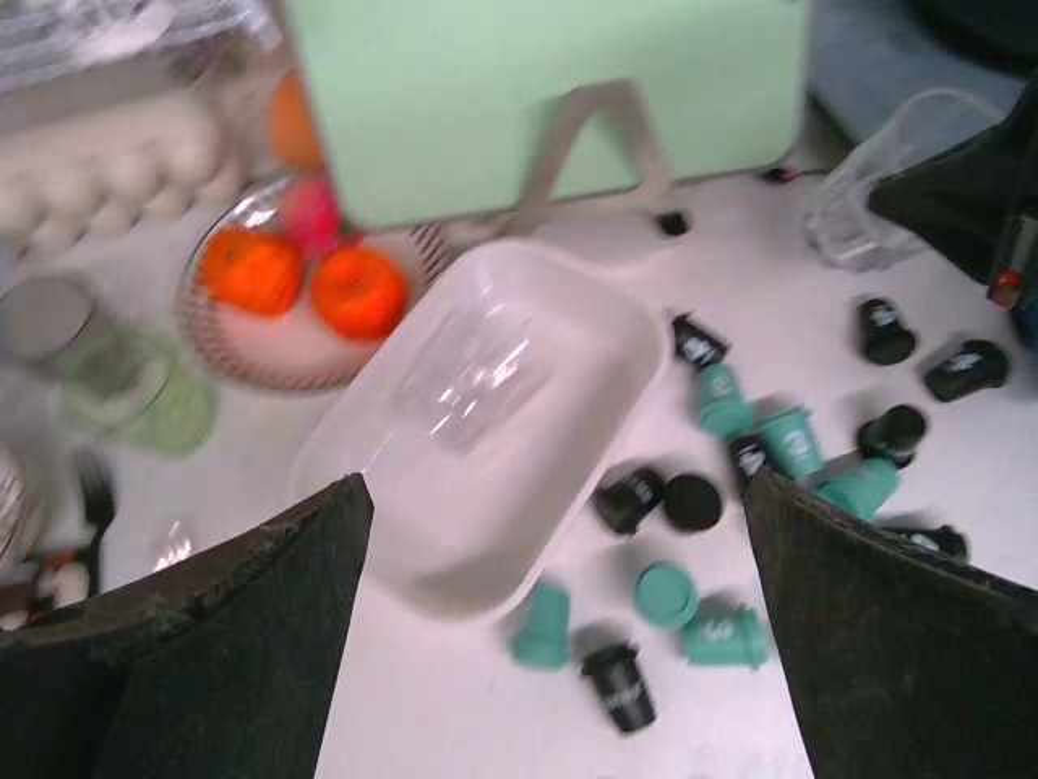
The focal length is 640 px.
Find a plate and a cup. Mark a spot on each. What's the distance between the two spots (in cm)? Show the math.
Plate: pixel (289, 352), depth ≈ 48.0 cm
Cup: pixel (725, 640), depth ≈ 35.2 cm
Gap in the image plane ≈ 33.4 cm
Depth gap = 48.0 - 35.2 = 12.8 cm
Total distance = sqrt(gap in the image plane^2 + depth gap^2) = sqrt(33.4^2 + 12.8^2) = 35.8 cm
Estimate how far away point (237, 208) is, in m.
0.49
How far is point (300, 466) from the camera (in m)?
0.38
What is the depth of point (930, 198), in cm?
30.2
